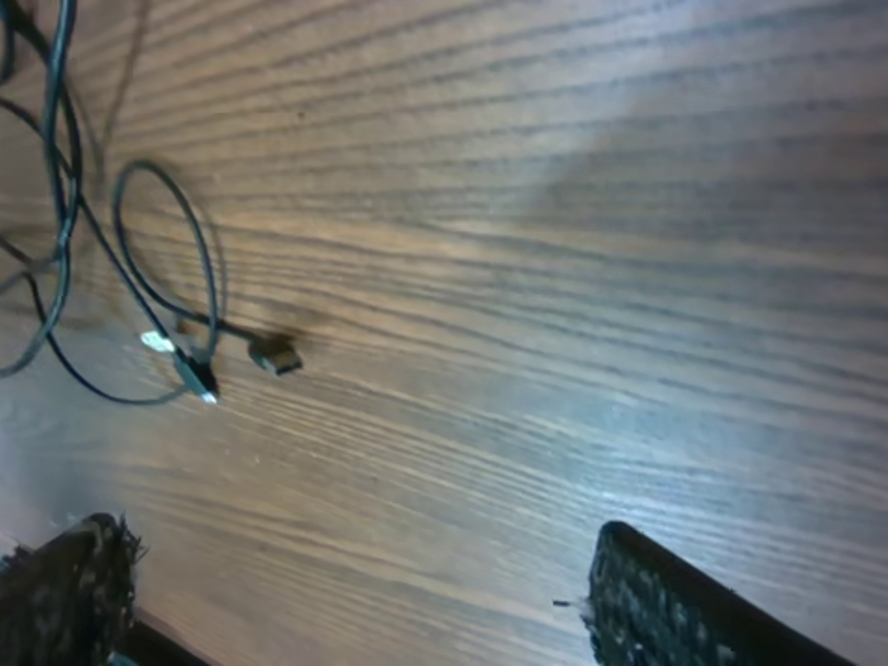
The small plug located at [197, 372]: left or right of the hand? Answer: Left, no doubt.
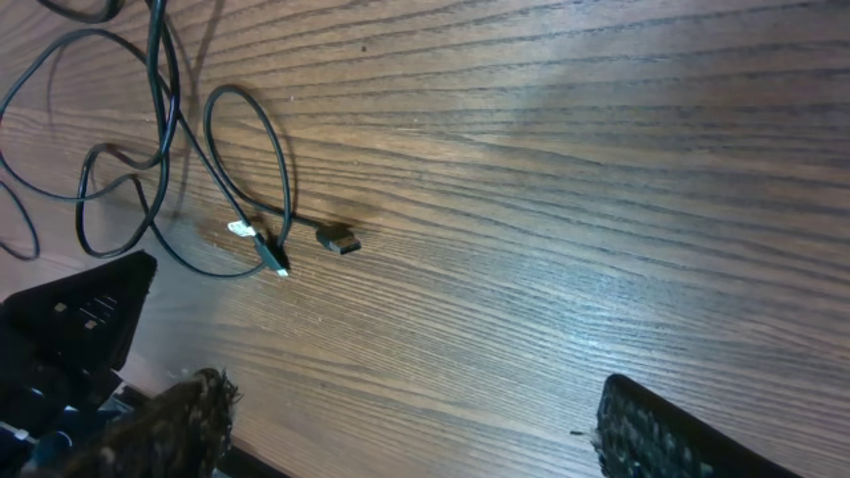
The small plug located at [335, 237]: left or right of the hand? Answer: Left, no doubt.
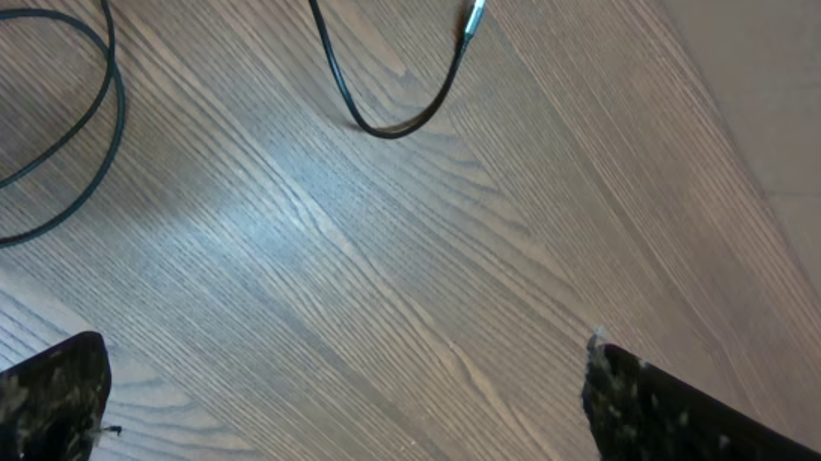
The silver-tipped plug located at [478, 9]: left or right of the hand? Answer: Right, no doubt.
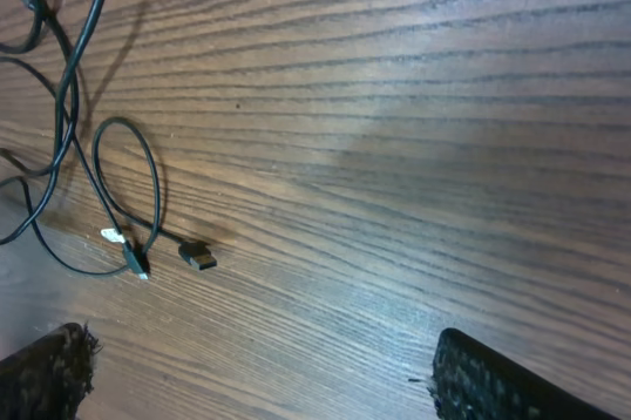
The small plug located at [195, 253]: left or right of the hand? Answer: Left, no doubt.
